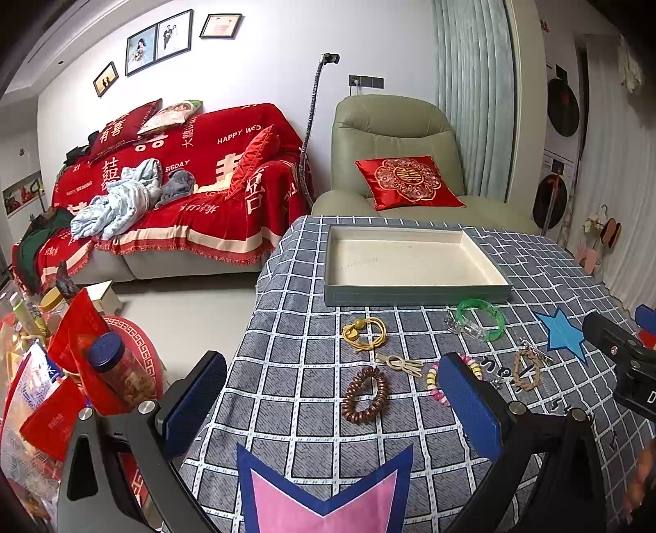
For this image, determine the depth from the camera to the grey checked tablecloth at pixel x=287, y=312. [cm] Approx. 33.2 centimetres.
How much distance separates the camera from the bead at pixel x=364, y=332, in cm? Approx. 30.1 centimetres.
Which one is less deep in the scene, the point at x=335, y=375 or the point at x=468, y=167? The point at x=335, y=375.
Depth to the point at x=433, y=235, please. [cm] Approx. 49.2 centimetres.
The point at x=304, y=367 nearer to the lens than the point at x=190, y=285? Yep.
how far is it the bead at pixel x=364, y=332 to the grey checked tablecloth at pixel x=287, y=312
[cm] Approx. 10.5 centimetres.
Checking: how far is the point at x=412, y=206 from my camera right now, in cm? Approx. 97.7 centimetres.
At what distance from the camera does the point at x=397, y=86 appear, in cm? Approx. 141.6 centimetres.
